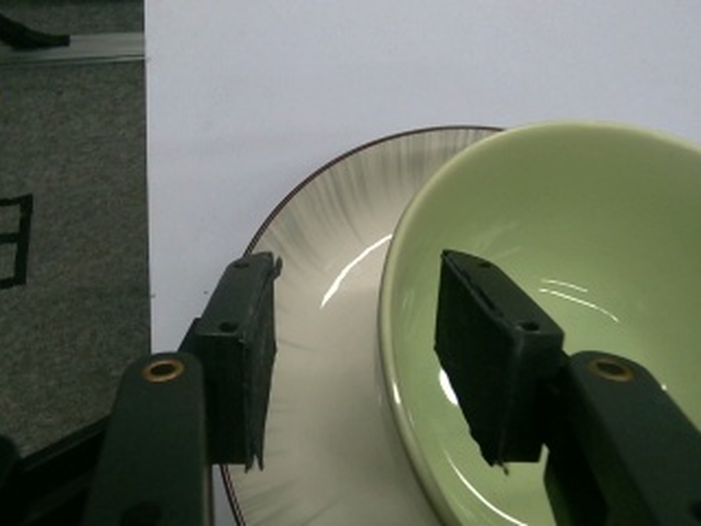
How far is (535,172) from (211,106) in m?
0.144

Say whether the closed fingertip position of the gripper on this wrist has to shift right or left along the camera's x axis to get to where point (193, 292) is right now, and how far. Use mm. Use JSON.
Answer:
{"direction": "left", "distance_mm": 56}

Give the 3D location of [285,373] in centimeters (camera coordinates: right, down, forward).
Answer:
(-2.1, 3.5, 14.9)

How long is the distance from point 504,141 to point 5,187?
3.290 feet

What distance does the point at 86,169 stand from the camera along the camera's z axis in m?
0.884

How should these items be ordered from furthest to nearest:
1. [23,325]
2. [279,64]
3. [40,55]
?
[40,55] > [23,325] > [279,64]

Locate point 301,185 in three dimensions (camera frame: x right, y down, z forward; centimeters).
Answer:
(-1.7, -2.6, 15.6)

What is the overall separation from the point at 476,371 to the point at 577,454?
0.020m

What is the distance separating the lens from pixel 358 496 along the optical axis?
0.141 meters

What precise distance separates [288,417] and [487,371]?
83mm

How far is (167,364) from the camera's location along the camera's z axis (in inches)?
2.66

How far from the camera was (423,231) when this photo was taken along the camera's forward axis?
11.1 cm

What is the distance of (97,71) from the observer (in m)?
1.011

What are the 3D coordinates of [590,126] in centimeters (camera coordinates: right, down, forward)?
(6.1, -3.5, 12.8)

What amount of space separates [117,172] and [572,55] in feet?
2.805

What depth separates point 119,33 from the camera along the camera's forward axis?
3.529 feet

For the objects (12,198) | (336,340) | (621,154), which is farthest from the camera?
(12,198)

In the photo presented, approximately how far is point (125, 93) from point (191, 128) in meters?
0.944

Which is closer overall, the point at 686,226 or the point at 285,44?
the point at 686,226

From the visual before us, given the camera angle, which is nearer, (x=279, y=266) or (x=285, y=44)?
(x=279, y=266)

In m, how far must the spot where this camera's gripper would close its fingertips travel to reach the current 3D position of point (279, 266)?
0.043

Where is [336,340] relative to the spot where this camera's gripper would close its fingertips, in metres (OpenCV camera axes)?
(-0.005, 0.019, 0.047)

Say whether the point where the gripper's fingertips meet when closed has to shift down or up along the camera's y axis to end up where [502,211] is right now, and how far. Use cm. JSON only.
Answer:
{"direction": "up", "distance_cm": 2.2}

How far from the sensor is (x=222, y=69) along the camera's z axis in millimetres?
221

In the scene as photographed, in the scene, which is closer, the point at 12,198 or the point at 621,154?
the point at 621,154

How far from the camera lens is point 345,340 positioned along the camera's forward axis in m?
0.162

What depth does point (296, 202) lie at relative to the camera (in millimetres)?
154
